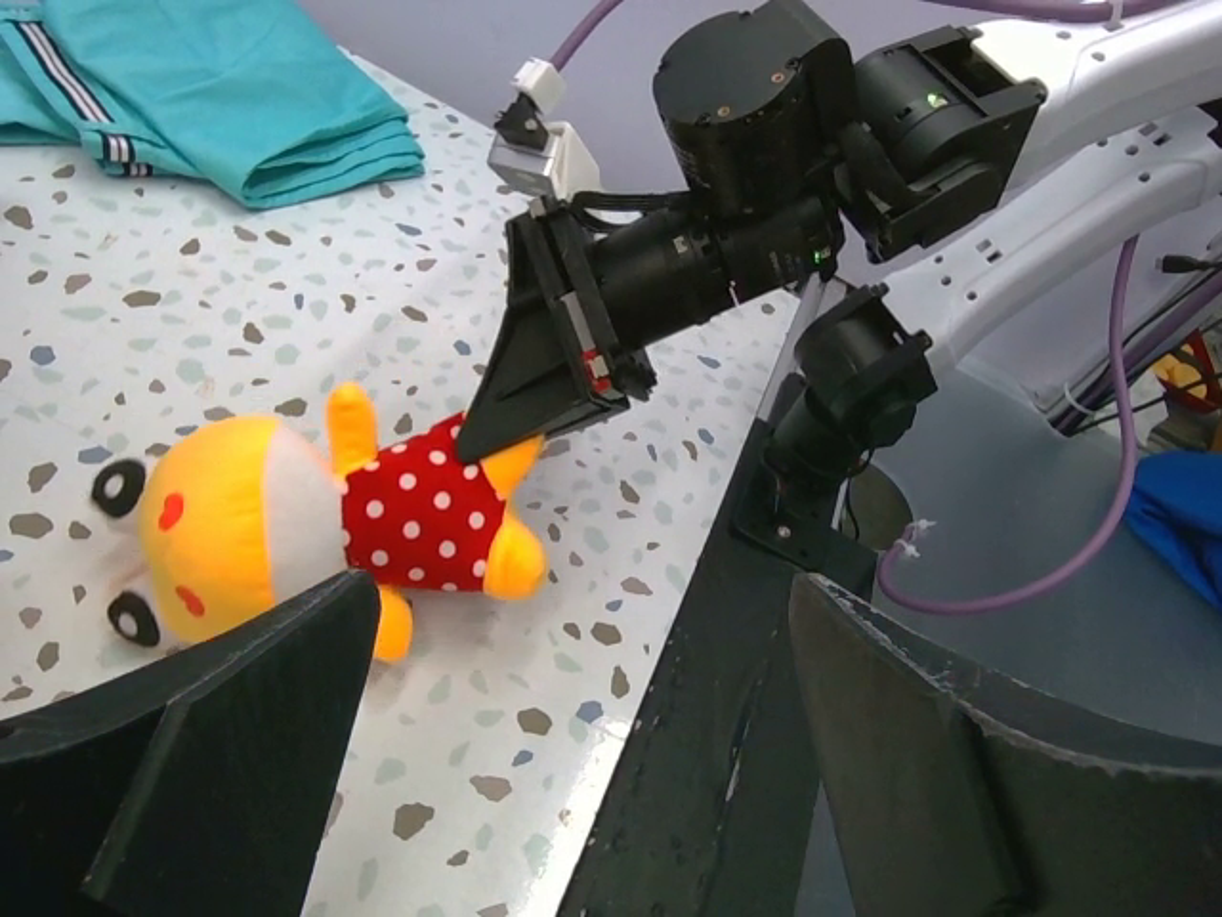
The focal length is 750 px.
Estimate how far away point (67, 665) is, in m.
0.340
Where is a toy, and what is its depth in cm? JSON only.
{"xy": [243, 516], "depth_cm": 31.1}
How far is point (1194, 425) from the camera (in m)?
0.840
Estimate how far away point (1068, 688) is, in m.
0.539
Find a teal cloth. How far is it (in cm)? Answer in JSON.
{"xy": [231, 94], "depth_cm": 57.5}
